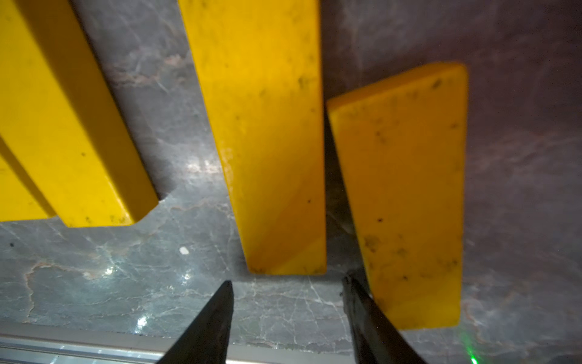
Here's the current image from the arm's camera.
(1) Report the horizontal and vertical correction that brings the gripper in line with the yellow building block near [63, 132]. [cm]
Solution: 6.6cm left; 7.2cm up
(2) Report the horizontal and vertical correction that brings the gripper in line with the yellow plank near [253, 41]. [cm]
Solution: 0.8cm left; 9.3cm up
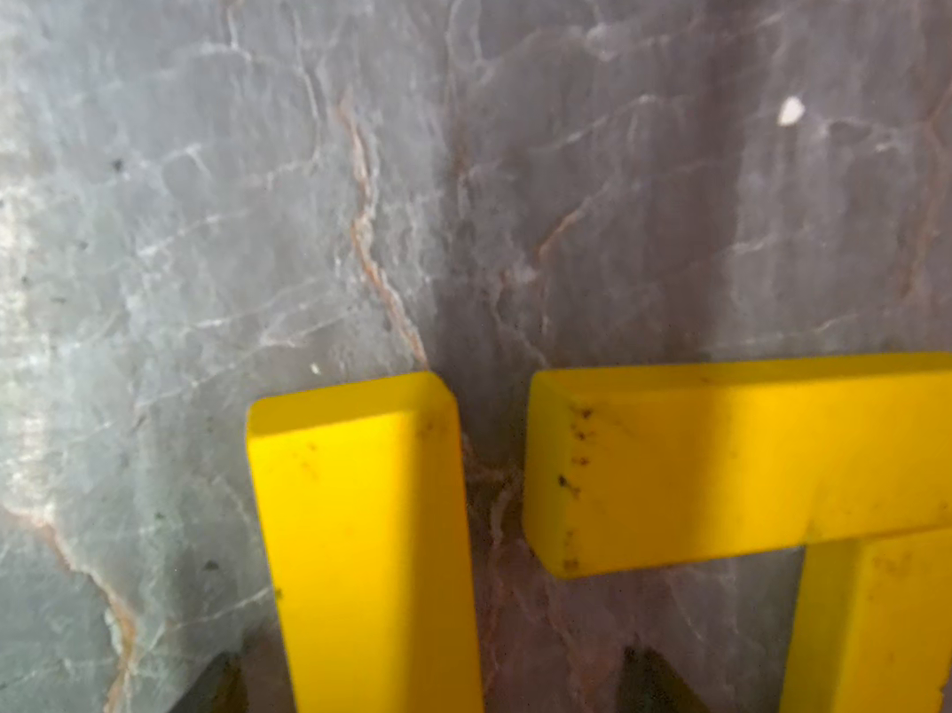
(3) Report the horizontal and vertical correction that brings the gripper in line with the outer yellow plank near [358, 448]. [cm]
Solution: 1.0cm left; 4.0cm up
